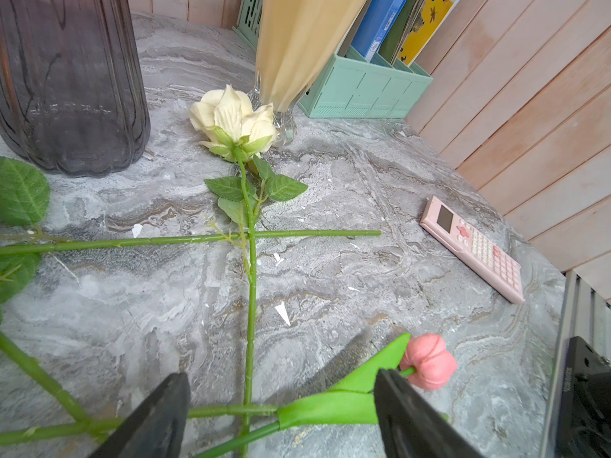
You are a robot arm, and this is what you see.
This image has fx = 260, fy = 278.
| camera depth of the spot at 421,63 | 24.1 inches. |
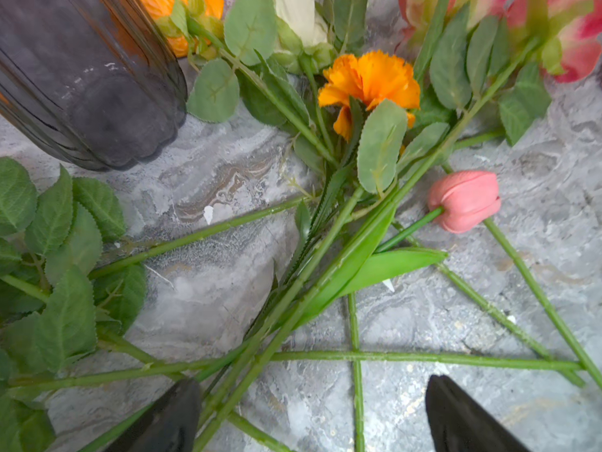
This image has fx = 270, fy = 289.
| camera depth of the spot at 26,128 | 6.0 inches. |
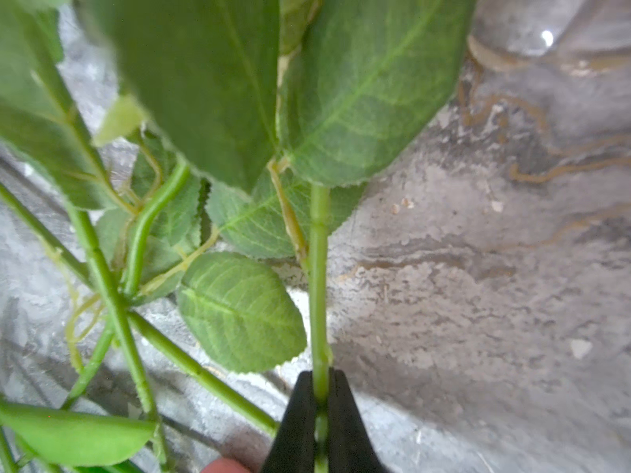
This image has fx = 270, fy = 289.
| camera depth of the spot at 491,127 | 2.9 inches. |
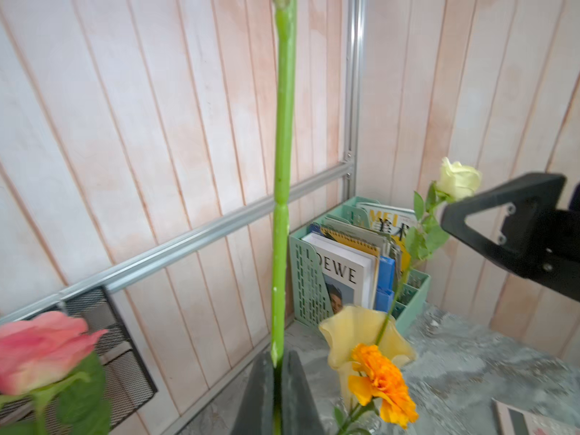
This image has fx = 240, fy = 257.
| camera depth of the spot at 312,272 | 24.1 inches. |
